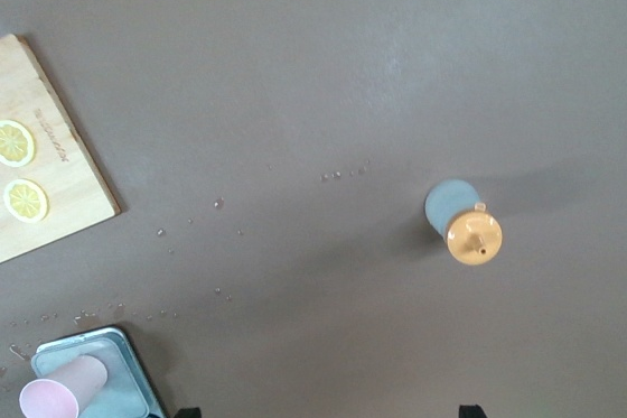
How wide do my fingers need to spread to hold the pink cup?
~0.069 m.
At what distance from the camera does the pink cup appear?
~0.551 m.
